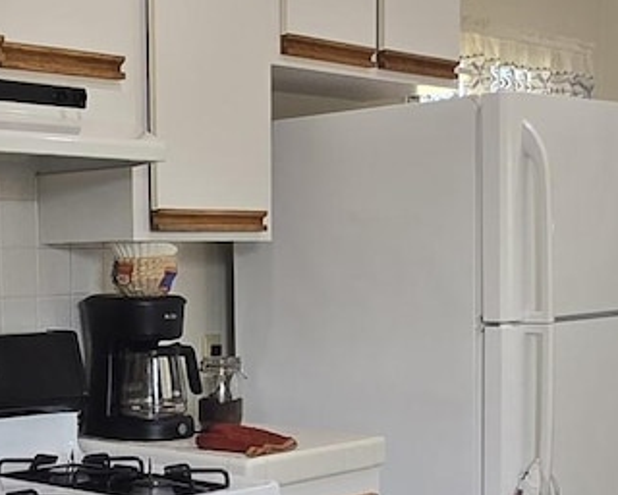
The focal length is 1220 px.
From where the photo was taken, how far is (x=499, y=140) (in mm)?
2551

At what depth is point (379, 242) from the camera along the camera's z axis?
2.76m

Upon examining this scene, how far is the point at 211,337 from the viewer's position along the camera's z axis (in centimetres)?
307

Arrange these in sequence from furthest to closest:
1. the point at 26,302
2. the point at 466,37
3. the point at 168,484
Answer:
the point at 466,37 → the point at 26,302 → the point at 168,484

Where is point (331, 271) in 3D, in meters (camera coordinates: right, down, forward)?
(0.05, 0.06, 2.84)

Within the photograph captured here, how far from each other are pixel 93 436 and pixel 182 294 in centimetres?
50

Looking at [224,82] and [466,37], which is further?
[466,37]

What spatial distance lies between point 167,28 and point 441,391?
958 millimetres

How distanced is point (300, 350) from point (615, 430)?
2.49ft

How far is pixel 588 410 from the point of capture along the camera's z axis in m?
2.76

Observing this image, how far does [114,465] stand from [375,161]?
897 millimetres

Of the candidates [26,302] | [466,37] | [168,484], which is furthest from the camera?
[466,37]

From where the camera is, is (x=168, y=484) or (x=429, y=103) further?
(x=429, y=103)

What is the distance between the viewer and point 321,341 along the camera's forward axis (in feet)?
9.38

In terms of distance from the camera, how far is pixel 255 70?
2.69 meters

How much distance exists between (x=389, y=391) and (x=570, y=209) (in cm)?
57

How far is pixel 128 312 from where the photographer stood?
2548mm

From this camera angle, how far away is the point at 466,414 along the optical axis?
2.60 metres

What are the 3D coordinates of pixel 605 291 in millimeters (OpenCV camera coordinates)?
(679, 100, 2811)

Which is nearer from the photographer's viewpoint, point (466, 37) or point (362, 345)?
point (362, 345)

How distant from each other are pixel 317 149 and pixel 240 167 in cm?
27

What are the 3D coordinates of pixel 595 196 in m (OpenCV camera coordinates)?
(0.65, -0.11, 2.78)

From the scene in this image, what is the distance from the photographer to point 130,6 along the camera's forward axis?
245 cm
